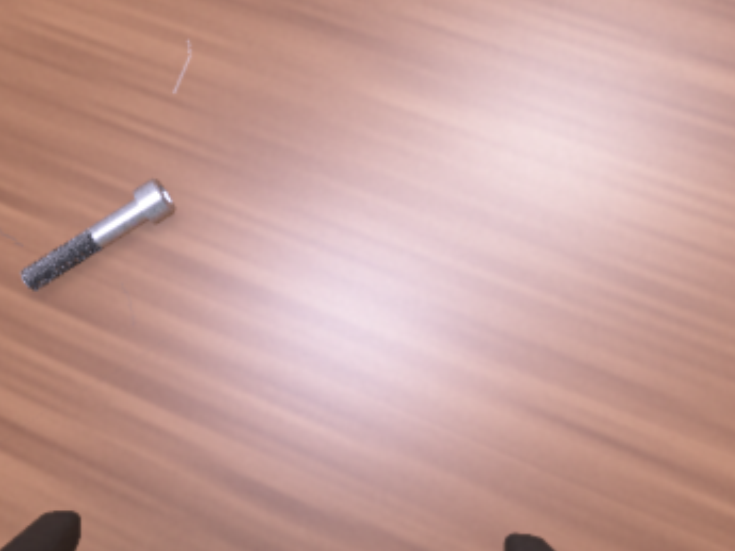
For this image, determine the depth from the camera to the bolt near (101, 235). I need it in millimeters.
~171 mm

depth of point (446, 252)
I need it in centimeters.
~17.5 cm

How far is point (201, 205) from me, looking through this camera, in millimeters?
~178 mm

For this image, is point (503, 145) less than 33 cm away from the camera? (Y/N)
Y

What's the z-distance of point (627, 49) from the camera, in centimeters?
~17.7 cm

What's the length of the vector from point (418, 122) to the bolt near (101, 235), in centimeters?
~7.4 cm

